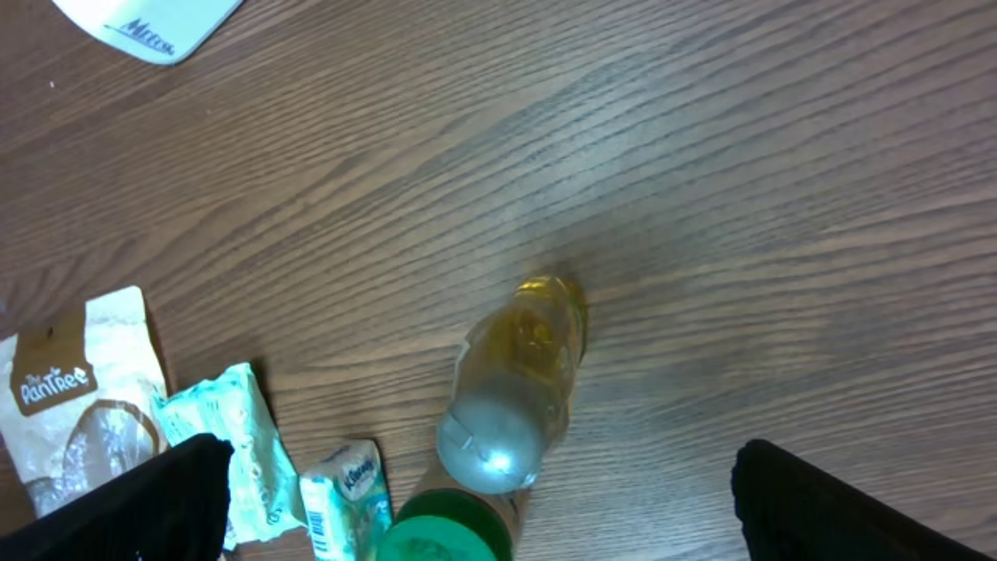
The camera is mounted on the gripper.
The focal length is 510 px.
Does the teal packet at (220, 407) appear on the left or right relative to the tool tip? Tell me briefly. The answer is left.
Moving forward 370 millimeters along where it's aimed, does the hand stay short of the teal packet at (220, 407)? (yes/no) no
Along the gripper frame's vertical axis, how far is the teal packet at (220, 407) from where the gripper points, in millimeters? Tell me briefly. It's 138 millimeters down in the gripper's frame.
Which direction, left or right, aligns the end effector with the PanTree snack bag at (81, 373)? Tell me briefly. The PanTree snack bag at (81, 373)? left.
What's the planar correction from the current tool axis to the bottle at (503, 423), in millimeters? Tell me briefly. Go 3 millimeters right and 23 millimeters down.
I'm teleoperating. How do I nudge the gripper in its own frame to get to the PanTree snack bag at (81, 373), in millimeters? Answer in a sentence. It's 290 millimeters left, 135 millimeters down and 217 millimeters forward in the gripper's frame.
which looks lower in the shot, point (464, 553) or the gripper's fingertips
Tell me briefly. In the shot, point (464, 553) appears lower than the gripper's fingertips.
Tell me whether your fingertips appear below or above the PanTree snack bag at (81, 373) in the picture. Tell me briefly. The fingertips appear below the PanTree snack bag at (81, 373) in the picture.
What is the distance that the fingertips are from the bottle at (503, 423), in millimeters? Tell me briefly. 44 millimeters away.
